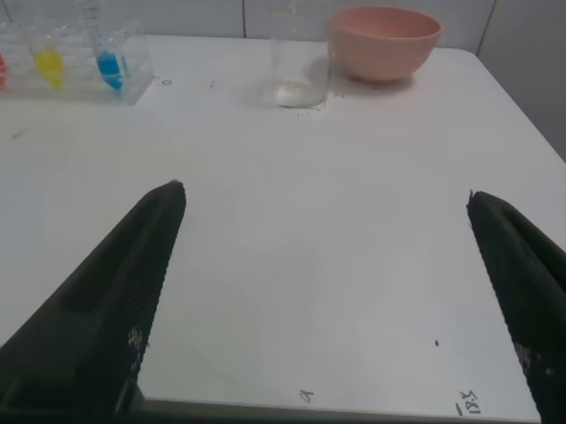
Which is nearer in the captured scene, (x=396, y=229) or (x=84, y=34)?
(x=396, y=229)

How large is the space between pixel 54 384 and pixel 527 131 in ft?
1.682

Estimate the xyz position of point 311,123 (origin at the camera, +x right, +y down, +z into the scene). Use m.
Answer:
(0.034, -0.104, 0.448)

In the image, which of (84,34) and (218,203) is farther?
(84,34)

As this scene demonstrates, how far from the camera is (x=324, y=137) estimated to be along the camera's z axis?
423 mm

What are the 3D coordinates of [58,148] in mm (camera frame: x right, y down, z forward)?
(-233, -66, 404)

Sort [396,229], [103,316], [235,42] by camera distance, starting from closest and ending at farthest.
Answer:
[103,316] → [396,229] → [235,42]

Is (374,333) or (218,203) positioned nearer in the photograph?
(374,333)

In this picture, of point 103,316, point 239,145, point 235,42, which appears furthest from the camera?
point 235,42

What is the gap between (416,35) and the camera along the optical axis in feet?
1.780

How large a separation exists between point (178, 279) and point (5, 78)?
41.3cm

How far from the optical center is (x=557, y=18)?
601 millimetres

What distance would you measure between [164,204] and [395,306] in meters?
0.201

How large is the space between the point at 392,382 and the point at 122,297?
0.192 meters

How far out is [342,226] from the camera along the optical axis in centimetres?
32.0

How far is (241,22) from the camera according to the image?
649mm

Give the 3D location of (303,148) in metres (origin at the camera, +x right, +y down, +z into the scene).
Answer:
(0.022, -0.067, 0.407)

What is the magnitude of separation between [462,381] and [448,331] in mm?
33

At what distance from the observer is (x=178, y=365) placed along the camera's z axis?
0.231 m

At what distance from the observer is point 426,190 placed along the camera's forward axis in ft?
1.172

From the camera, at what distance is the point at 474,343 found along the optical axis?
0.241 meters

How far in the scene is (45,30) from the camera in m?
0.445

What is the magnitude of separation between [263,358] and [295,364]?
0.065 ft
